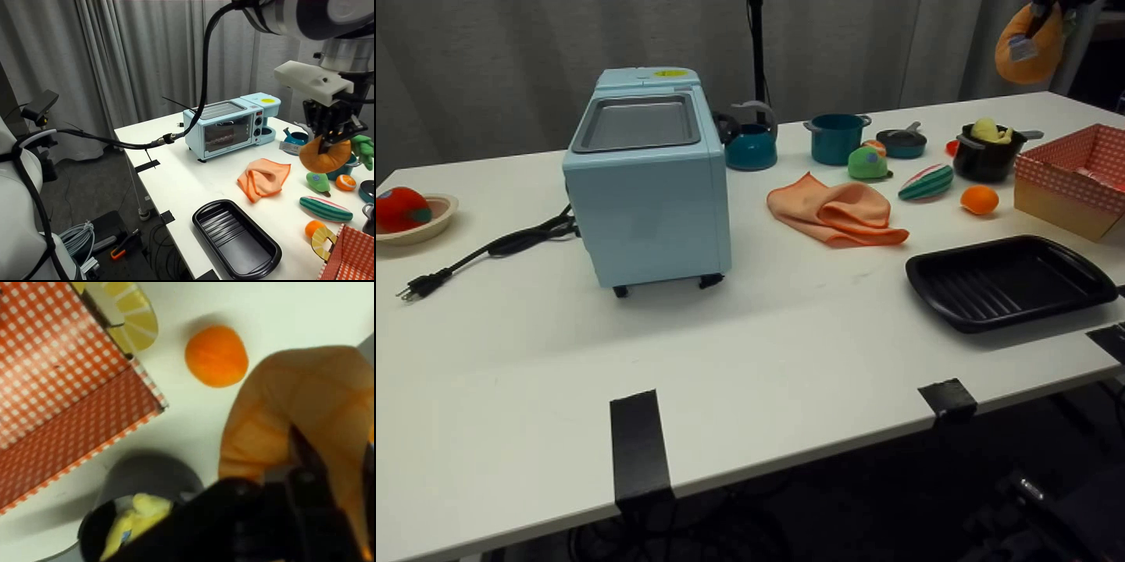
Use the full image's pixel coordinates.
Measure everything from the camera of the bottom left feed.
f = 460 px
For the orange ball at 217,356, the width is 5.3 centimetres.
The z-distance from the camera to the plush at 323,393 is 15.7 centimetres.
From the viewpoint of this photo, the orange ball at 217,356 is 39.7 centimetres away.
